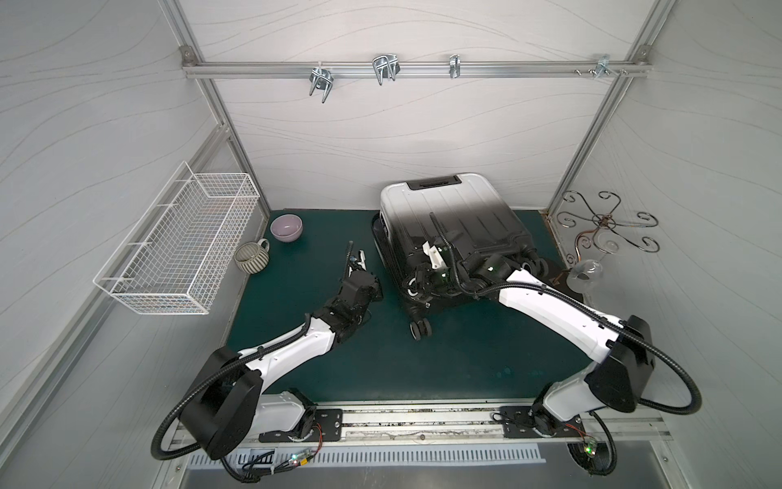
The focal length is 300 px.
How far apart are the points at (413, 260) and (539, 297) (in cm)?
34.2
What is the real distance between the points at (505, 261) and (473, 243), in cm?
27.6
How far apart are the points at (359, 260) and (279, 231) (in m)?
0.502
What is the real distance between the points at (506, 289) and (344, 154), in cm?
77.1
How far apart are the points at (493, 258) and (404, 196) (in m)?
0.457
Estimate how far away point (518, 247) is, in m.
0.832
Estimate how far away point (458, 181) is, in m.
1.033
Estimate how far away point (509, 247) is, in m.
0.831
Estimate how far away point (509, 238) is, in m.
0.848
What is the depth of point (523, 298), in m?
0.515
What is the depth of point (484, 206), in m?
0.953
